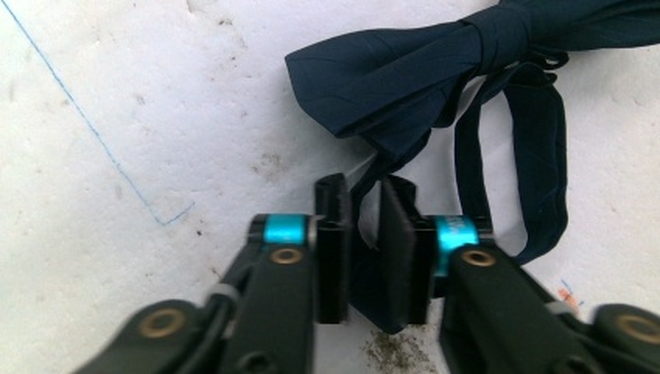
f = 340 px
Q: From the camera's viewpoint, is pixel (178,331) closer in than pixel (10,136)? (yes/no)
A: yes
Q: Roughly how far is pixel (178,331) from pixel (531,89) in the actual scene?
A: They're about 120mm apart.
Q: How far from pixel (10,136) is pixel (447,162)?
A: That's roughly 156mm.
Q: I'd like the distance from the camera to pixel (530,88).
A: Approximately 110mm.
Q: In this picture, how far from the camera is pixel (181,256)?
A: 115mm, roughly.
